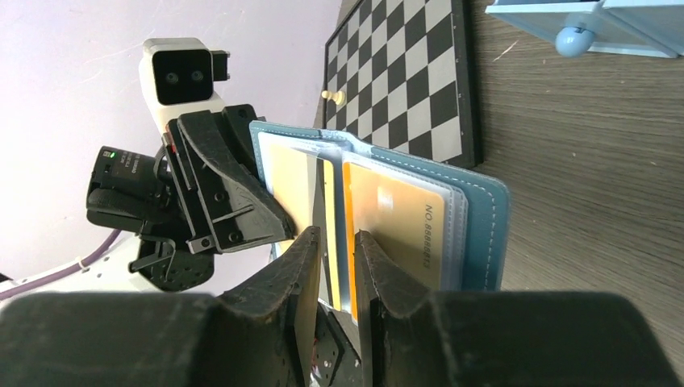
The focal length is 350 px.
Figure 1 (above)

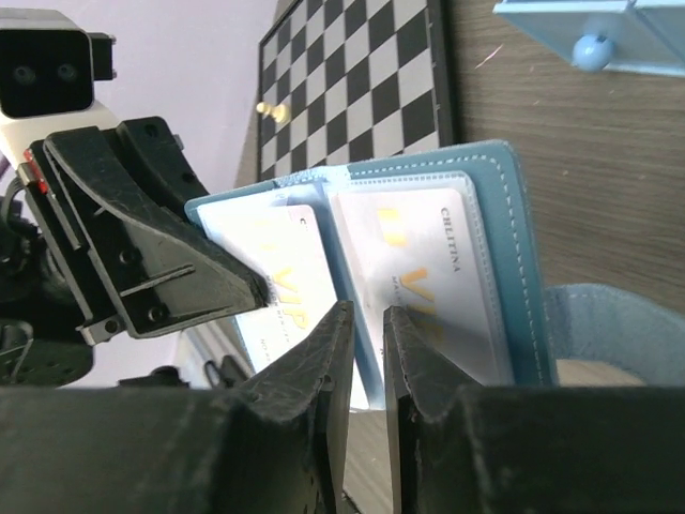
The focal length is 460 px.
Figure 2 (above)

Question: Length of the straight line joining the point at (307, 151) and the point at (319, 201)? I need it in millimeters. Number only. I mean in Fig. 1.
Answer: 24

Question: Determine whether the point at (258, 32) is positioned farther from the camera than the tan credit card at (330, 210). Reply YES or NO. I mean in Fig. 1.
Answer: YES

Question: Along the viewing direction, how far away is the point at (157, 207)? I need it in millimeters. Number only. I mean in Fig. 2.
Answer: 209

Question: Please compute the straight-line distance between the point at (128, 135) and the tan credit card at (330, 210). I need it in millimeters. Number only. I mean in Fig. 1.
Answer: 627

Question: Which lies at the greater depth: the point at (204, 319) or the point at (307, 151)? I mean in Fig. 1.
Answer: point at (307, 151)

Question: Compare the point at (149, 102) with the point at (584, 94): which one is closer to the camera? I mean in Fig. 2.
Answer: point at (584, 94)

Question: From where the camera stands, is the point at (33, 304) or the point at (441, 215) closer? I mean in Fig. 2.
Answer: point at (441, 215)

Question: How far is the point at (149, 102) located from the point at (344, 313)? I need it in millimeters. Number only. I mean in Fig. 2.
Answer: 652

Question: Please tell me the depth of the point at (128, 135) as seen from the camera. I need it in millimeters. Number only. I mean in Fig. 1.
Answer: 638

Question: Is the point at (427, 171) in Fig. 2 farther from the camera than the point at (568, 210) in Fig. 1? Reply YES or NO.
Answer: NO

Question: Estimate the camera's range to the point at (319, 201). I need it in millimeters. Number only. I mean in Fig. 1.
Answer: 166

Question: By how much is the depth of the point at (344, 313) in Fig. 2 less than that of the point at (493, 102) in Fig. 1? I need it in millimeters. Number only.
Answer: 171

